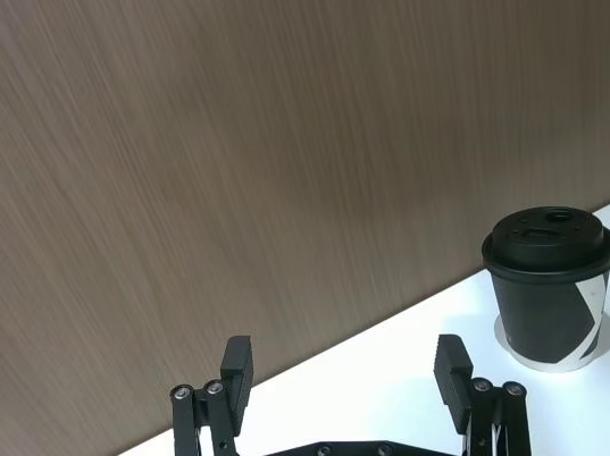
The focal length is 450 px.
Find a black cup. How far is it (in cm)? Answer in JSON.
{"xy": [550, 256], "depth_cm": 29.1}
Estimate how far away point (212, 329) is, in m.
0.39
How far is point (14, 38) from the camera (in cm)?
27.4
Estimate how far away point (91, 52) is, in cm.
29.3
